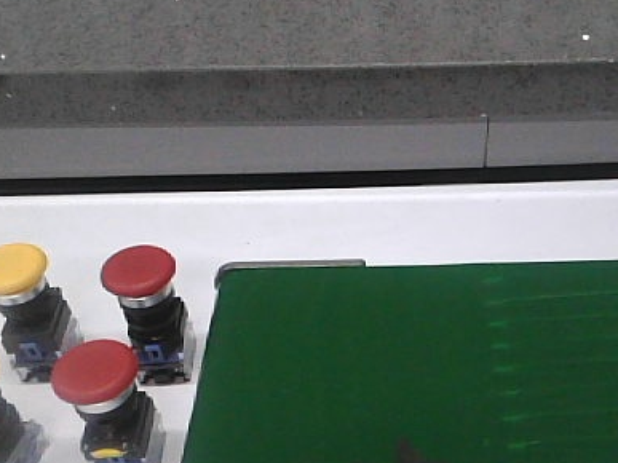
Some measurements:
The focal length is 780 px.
- Is the red button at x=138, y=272 narrow enough to fit in the gripper, which opens to 0.05m?
- yes
- Camera stays still; the red button moves. Right or left to be horizontally centred?
- right
